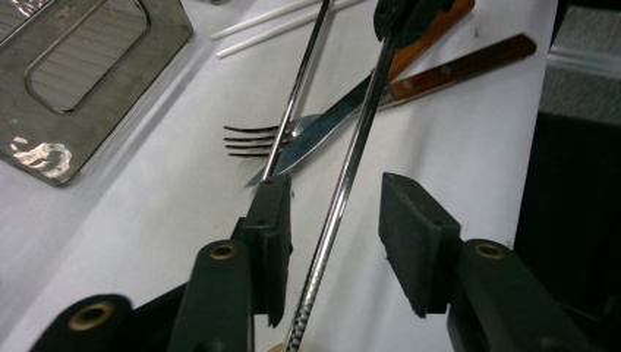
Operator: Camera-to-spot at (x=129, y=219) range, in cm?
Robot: 18.1
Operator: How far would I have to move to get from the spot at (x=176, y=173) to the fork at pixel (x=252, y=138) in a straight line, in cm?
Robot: 5.1
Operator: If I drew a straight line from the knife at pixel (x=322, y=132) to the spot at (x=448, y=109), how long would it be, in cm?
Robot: 7.9
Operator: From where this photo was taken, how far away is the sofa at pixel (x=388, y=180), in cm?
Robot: sofa not visible
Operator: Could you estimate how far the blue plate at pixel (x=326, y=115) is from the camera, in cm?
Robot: blue plate not found
